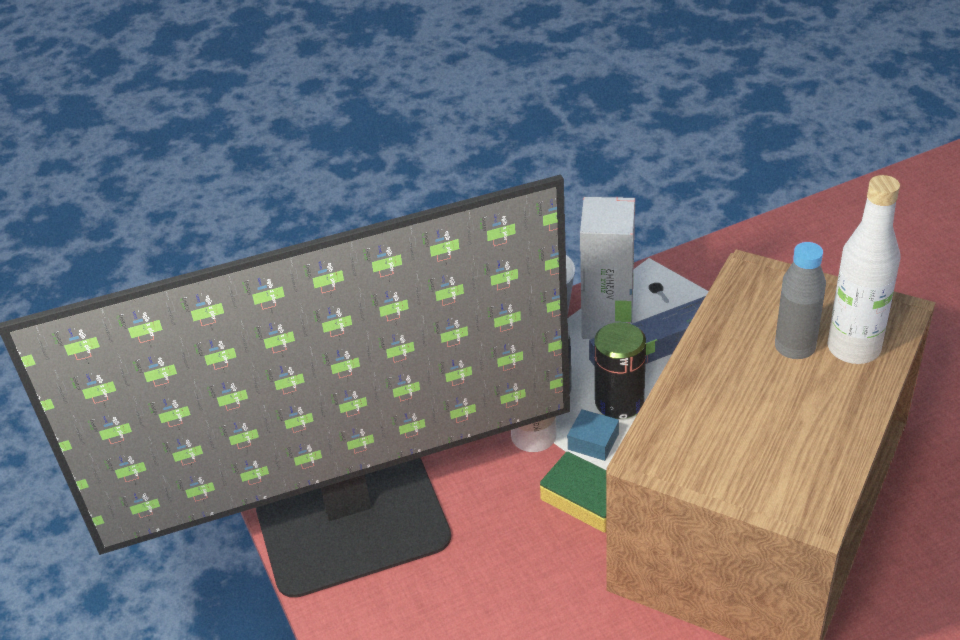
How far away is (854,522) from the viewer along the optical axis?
4.971 ft

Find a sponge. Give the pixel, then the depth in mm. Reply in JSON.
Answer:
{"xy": [577, 490], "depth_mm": 1557}

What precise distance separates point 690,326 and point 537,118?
190.2 centimetres

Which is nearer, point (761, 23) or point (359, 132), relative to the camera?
point (359, 132)

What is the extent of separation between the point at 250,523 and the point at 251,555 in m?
0.78

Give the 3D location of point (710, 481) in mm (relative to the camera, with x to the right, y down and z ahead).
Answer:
(241, 169, 1326)

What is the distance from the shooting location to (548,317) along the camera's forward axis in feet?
4.79

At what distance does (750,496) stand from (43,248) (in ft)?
7.31

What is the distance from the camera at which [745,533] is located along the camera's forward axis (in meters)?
1.30

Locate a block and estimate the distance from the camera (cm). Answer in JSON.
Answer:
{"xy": [593, 434], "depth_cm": 162.9}

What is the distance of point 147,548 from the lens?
7.785 feet

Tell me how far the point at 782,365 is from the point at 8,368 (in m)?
1.90

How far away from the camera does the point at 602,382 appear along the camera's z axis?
164.5 centimetres

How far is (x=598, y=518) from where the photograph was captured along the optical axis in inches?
60.46

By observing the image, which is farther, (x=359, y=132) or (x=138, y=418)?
(x=359, y=132)

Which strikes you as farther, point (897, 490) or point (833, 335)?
point (897, 490)

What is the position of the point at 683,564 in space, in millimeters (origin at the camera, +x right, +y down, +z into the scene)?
(222, 266, 1381)

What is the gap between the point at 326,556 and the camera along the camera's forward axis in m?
1.54

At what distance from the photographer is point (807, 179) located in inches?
120.26
